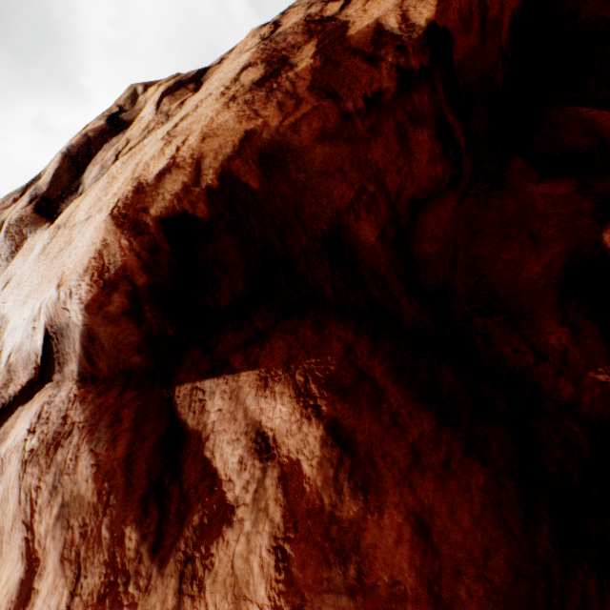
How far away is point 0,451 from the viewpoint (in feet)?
10.5

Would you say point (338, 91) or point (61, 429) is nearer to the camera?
point (61, 429)

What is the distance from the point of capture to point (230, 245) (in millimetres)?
3432

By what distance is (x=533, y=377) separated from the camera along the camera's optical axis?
8.75 feet

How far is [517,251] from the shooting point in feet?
9.90

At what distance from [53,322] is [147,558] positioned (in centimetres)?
257

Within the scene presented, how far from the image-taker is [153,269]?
3279 millimetres

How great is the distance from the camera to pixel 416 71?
11.2ft

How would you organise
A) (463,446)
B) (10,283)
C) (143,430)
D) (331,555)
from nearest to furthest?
(331,555) < (463,446) < (143,430) < (10,283)

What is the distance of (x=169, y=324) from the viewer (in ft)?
11.0

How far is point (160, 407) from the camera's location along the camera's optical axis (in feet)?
9.71

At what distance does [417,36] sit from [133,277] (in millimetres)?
4085

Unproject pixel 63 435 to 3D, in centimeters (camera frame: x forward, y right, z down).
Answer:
(283, -224, 121)

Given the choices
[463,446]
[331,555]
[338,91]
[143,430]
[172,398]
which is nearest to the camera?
[331,555]

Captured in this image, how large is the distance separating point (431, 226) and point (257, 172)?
2.01 meters

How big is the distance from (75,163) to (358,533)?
31.6ft

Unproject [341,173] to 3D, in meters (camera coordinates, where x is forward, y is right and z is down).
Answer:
(3.39, 0.41, -1.46)

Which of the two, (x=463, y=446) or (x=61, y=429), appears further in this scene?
(x=61, y=429)

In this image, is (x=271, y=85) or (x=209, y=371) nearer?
(x=209, y=371)

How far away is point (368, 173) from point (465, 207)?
48.4 inches

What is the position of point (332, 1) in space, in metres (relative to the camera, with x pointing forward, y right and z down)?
(4.76, 0.42, -4.74)

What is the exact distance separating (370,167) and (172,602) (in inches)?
162

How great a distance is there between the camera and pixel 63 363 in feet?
10.9
